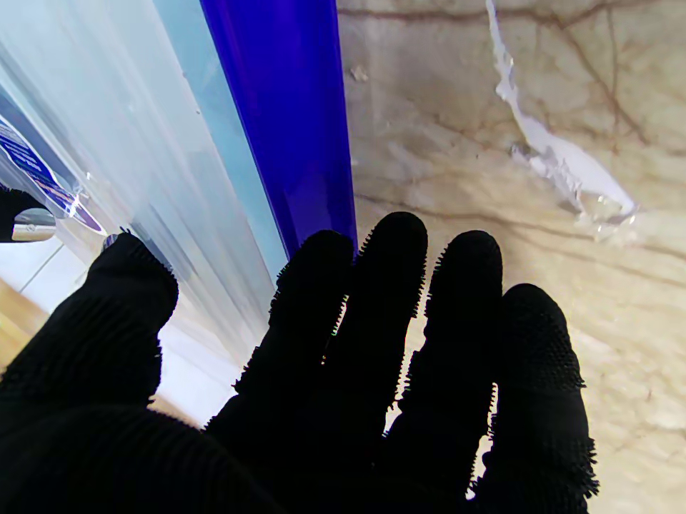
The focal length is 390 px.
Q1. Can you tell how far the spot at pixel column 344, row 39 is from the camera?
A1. 113 mm

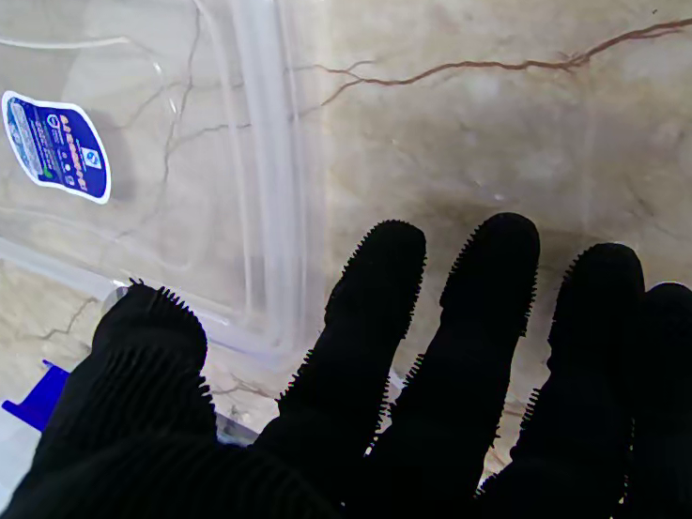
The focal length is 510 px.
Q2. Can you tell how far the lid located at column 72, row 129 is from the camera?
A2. 205 mm

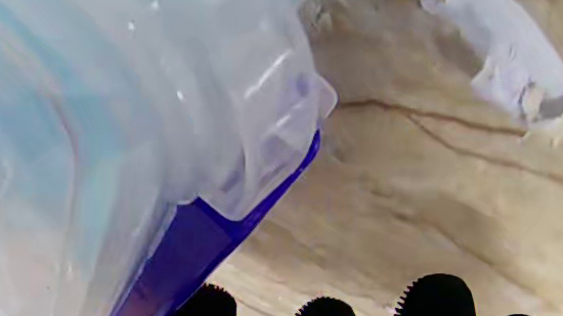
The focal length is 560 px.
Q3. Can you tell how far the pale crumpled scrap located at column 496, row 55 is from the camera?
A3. 122 mm

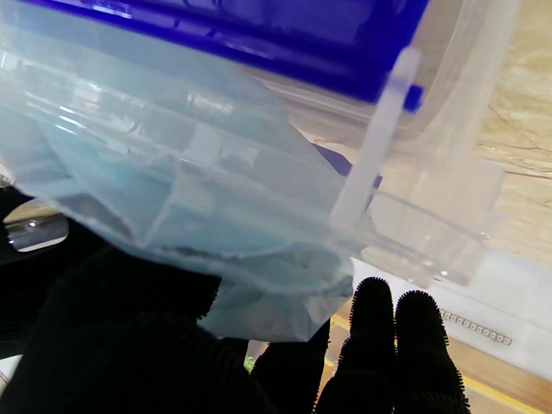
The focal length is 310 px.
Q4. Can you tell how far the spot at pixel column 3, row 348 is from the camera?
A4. 106 mm

